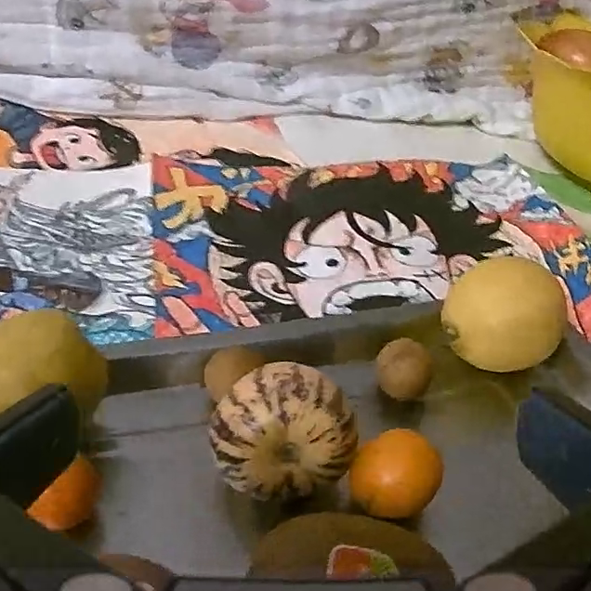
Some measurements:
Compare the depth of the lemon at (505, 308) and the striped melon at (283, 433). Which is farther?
The lemon.
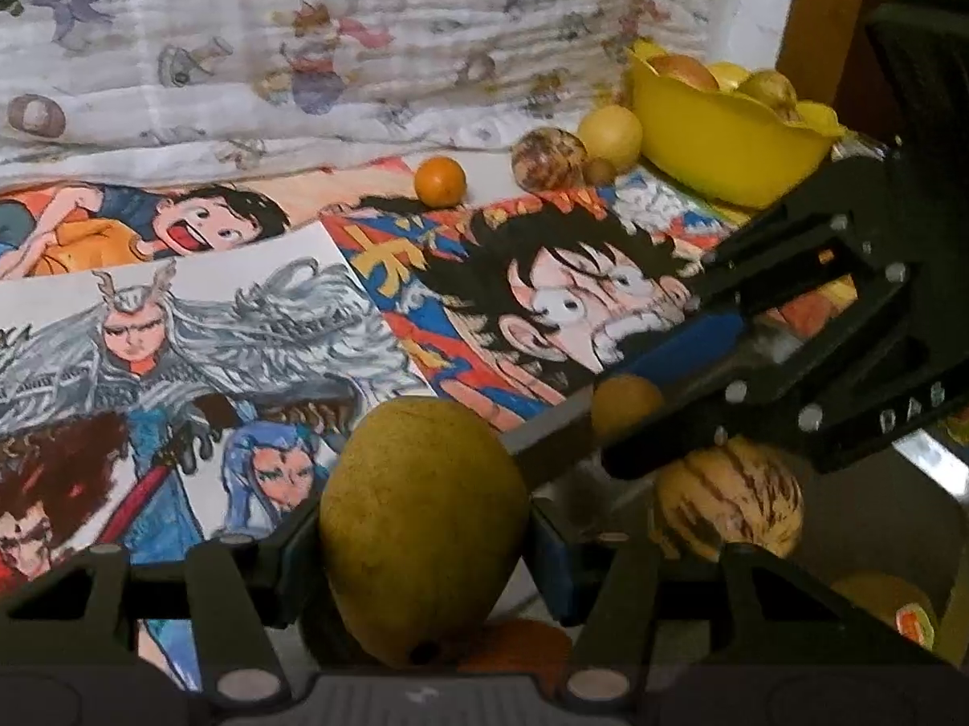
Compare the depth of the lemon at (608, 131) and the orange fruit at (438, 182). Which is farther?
The lemon.
